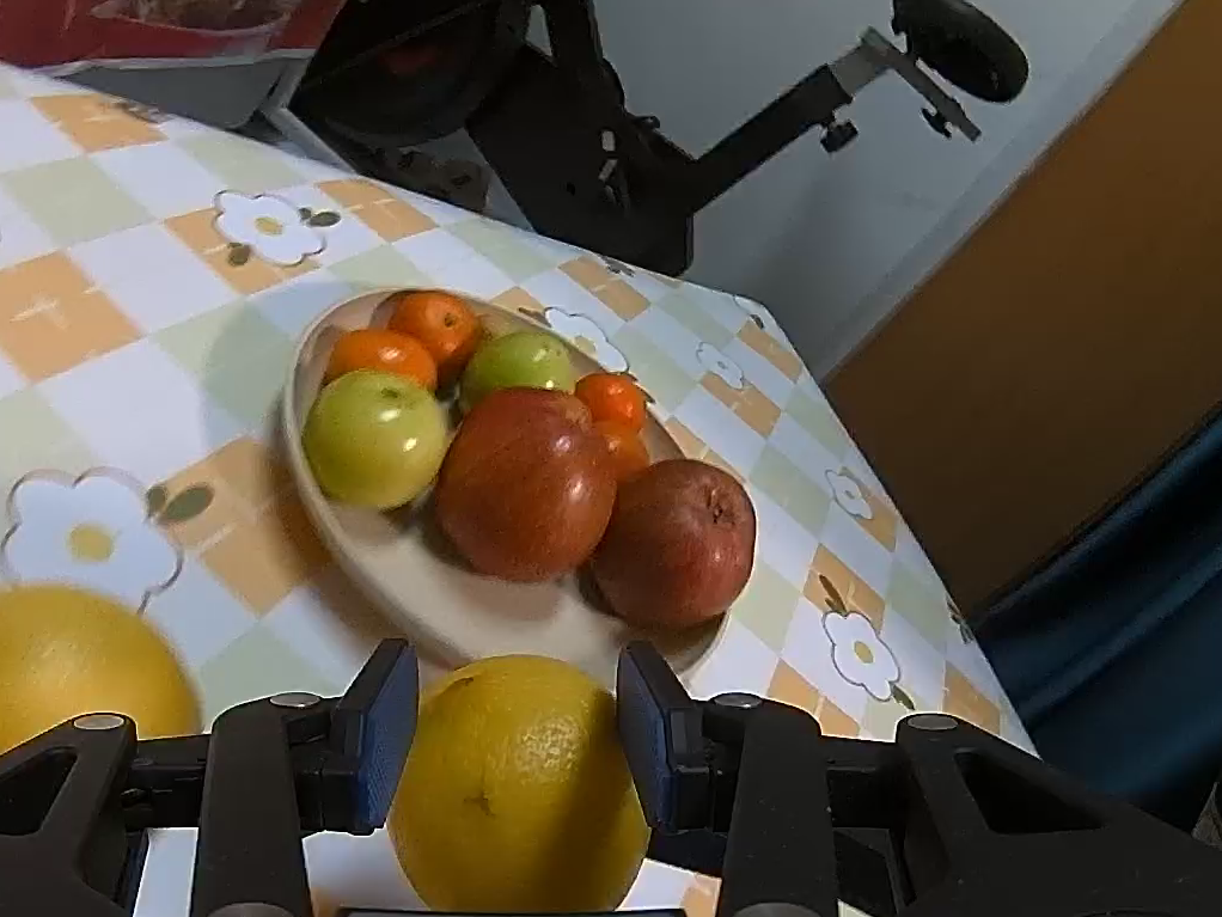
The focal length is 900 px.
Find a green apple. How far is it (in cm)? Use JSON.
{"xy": [374, 428], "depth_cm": 28.4}
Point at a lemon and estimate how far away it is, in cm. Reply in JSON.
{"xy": [36, 655], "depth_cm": 16.1}
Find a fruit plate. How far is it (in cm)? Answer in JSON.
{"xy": [494, 617], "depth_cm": 30.6}
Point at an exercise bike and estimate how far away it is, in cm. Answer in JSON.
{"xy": [427, 56], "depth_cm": 127.4}
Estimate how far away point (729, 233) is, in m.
1.47
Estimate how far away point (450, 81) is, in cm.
128.2
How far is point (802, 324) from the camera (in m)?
1.47
